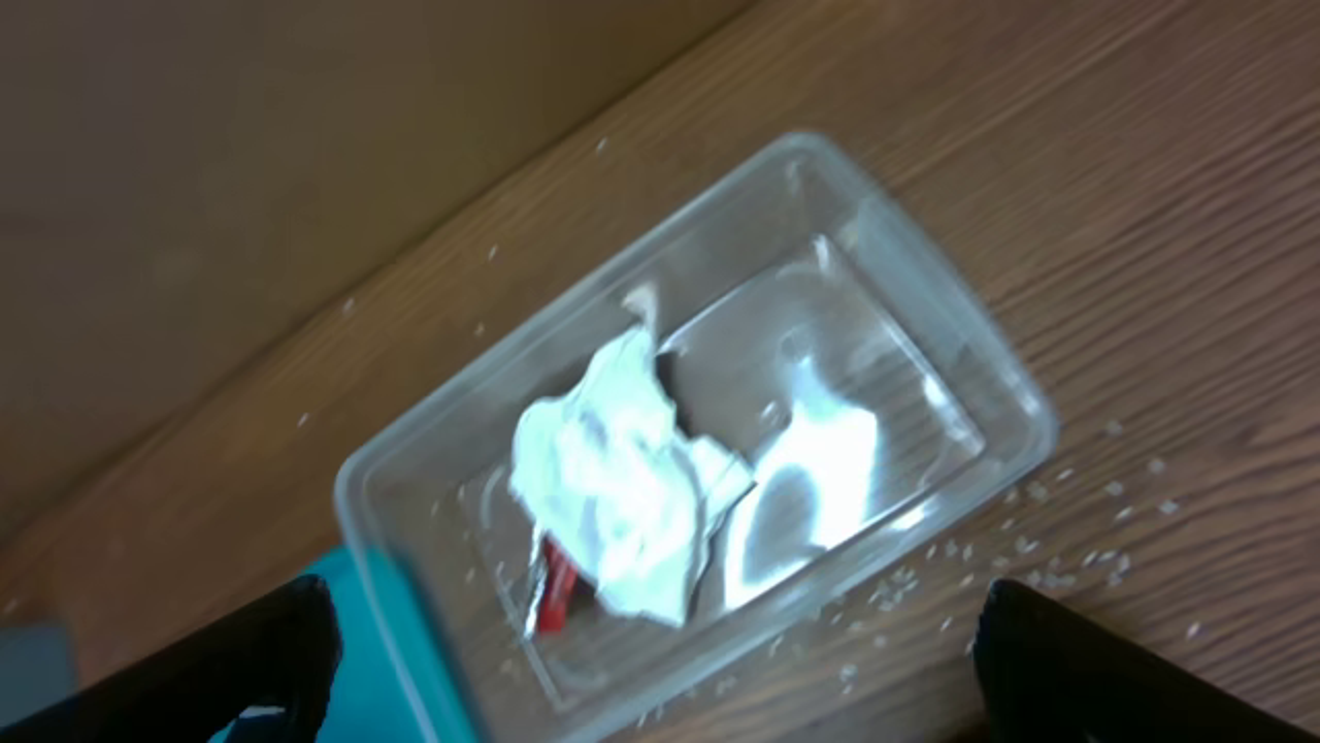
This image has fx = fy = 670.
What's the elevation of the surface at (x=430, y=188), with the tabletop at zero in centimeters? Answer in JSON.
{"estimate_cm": 3.8}
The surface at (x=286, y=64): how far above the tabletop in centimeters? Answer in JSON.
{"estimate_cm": 17.1}
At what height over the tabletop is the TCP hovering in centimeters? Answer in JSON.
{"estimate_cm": 29.9}
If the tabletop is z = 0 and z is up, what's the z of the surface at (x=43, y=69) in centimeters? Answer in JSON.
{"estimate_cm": 23.6}
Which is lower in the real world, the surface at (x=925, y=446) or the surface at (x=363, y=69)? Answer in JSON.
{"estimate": "surface at (x=925, y=446)"}
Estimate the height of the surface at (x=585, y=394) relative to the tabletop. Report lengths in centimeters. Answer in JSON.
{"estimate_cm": 4.1}
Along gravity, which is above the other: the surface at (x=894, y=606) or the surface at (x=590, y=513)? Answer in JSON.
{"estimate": "surface at (x=590, y=513)"}
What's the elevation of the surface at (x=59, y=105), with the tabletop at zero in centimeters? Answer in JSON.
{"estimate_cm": 22.3}
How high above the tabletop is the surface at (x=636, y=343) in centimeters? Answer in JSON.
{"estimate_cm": 4.1}
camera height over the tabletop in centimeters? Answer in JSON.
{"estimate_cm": 39.4}
